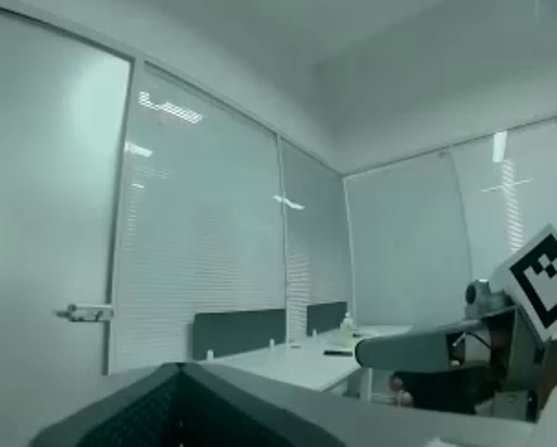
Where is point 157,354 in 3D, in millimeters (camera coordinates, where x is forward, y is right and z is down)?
(1080, -509, 596)

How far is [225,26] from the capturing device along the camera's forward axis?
6.347 ft

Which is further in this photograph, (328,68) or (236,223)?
(328,68)

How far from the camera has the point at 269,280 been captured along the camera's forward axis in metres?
1.81

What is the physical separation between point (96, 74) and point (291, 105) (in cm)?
178.9

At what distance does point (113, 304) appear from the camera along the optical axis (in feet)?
3.05

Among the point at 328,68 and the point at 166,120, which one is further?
the point at 328,68

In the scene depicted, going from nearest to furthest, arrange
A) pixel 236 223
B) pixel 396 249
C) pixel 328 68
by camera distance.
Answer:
pixel 236 223, pixel 396 249, pixel 328 68

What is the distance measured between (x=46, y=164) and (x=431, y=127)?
306.1 centimetres

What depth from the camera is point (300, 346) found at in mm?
1718

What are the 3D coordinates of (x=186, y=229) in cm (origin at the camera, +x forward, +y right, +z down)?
(132.7, -45.1, 2.7)

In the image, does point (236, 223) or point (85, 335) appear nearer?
point (85, 335)

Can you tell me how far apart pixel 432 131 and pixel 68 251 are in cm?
305.5

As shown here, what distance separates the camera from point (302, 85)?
281.8cm

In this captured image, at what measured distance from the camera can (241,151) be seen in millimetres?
1789

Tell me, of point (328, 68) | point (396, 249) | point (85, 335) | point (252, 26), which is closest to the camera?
point (85, 335)

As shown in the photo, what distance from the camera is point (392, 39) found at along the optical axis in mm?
2848

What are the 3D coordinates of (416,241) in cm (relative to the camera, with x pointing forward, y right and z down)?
(263.2, 128.3, 16.2)

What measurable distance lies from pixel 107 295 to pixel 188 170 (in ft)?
2.53

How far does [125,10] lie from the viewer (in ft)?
3.88

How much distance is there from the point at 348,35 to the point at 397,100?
869 mm

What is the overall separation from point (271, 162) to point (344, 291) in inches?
57.19

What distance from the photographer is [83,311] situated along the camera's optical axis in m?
0.82
